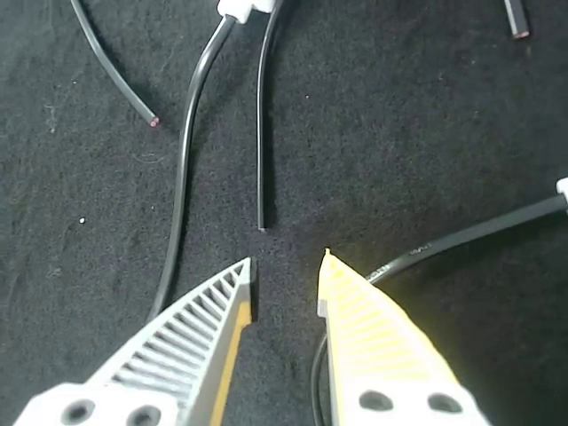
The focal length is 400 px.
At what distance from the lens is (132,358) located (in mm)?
88

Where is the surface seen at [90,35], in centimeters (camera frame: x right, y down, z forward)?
(-7.9, -7.5, 17.5)

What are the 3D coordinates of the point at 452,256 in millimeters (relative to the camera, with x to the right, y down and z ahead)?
(57, 15, 130)

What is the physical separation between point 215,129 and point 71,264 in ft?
0.294

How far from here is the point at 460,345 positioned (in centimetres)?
12.8

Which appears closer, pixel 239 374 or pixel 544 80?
pixel 544 80

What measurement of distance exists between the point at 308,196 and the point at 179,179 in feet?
0.173

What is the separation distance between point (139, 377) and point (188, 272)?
79 millimetres

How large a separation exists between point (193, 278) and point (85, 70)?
0.105m

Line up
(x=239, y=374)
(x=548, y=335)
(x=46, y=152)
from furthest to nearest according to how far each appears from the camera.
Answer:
(x=46, y=152), (x=239, y=374), (x=548, y=335)

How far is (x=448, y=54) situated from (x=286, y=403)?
0.132m

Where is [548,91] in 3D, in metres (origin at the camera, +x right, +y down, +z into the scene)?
(0.084, -0.035, 0.123)

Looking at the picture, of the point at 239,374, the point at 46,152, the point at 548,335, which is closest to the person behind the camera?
the point at 548,335

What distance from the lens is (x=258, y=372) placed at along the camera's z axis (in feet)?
0.493

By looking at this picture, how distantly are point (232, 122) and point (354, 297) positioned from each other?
0.085 meters

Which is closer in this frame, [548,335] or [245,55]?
[548,335]

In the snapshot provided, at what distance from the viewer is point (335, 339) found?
9.0 cm

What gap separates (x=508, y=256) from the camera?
0.125m

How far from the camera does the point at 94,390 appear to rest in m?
0.076

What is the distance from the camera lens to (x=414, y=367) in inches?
3.07

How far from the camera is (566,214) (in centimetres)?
12.0

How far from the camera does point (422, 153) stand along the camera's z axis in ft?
0.441
